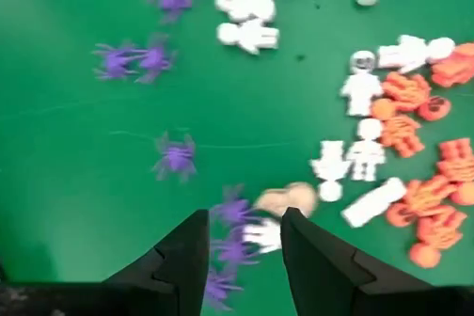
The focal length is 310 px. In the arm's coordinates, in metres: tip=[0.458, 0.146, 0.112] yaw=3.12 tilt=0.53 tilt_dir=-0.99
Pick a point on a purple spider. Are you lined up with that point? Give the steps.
Purple spider: at (219, 286)
Going straight down, the gripper lands at: (273, 210)
Error right in the image ≈ -0.036 m
Error up in the image ≈ -0.050 m
Image right, in the arm's axes = (cos(yaw), sin(yaw)) = (cos(3.12), sin(3.12)) = (-1.000, 0.022)
Image up, in the arm's axes = (-sin(yaw), cos(yaw)) = (-0.022, -1.000)
Move = error right × image right + error up × image up = -0.036 × (-1.000, 0.022) + (-0.050) × (-0.022, -1.000) = (0.037, 0.049) m
Goal = tip + move = (0.458, 0.146) + (0.037, 0.049) = (0.495, 0.195) m
Length of the move = √(0.037² + 0.049²) = 0.061 m
Lined up (within 0.02 m)? 0.061 ≥ 0.02, so no
